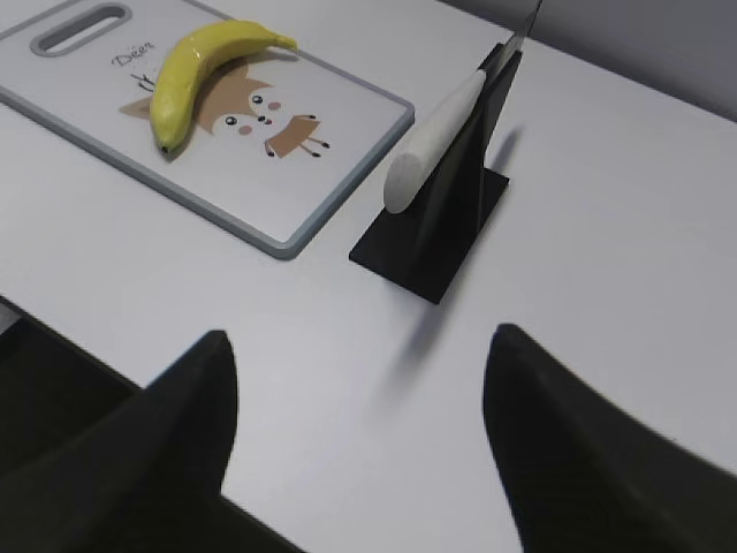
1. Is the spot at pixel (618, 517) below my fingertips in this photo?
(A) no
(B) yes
(B)
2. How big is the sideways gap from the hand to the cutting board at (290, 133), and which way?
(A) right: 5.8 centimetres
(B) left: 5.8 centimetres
(B)
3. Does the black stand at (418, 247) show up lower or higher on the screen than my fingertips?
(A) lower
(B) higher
(B)
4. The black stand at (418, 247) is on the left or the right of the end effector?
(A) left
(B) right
(B)
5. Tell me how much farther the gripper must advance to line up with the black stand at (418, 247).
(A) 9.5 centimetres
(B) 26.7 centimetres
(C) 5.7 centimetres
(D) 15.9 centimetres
(B)
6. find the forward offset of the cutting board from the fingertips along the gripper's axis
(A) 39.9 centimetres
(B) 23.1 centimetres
(A)
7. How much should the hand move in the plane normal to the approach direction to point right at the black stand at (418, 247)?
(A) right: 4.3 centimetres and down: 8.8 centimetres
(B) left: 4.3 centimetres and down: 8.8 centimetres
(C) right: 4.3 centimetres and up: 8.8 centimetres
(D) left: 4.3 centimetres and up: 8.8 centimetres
(A)
